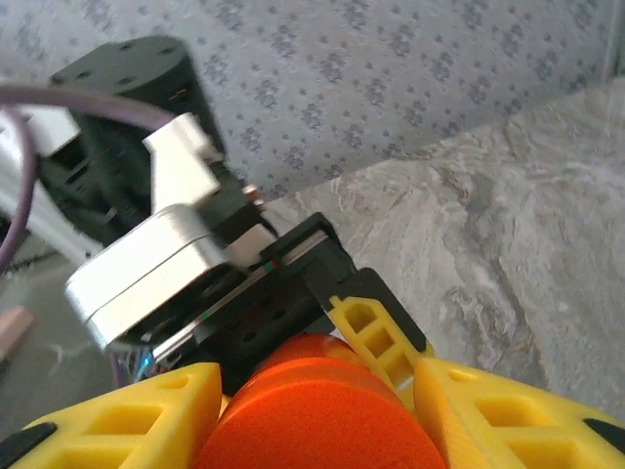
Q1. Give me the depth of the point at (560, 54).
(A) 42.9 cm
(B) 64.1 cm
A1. B

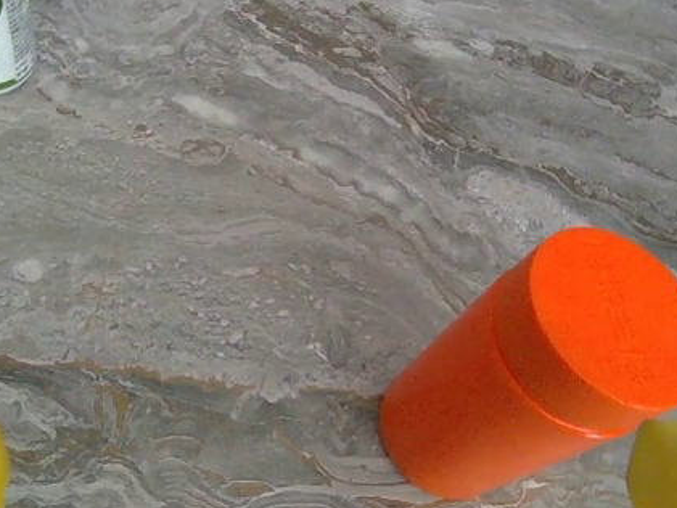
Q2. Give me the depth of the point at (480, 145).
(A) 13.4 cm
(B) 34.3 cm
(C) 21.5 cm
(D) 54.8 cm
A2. B

